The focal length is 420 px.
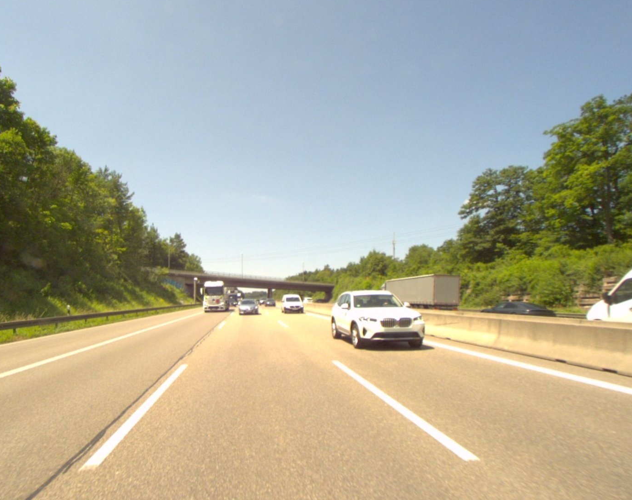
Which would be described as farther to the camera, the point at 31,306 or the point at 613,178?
the point at 613,178

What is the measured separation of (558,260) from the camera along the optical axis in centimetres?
4781

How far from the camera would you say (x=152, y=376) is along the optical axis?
8248mm

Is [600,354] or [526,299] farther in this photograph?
[526,299]

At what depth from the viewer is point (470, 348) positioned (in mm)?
12809

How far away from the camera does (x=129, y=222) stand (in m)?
74.7

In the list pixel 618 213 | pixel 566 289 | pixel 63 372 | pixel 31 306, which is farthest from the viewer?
pixel 618 213

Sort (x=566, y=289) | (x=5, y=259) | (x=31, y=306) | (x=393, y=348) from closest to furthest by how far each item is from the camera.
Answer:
(x=393, y=348)
(x=31, y=306)
(x=5, y=259)
(x=566, y=289)

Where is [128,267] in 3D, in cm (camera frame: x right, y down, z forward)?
(-2876, 259, 5897)

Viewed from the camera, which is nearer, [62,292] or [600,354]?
[600,354]

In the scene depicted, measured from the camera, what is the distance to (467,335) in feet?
44.3

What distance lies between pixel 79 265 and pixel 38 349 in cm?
2840

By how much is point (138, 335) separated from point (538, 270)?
141ft

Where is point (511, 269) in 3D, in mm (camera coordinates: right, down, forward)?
(21571, 2728, 53020)

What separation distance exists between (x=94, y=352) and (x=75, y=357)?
0.95 m

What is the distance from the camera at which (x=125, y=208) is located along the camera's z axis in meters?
62.5

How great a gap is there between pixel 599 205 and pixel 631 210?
9761 mm

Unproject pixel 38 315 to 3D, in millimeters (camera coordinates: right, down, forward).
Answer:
(-17041, 3839, 22460)

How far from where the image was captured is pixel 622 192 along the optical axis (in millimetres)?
69677

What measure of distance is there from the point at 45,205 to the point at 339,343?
35.2 m

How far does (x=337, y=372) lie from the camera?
880 cm

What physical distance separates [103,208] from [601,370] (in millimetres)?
59007

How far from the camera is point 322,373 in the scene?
8.75 m
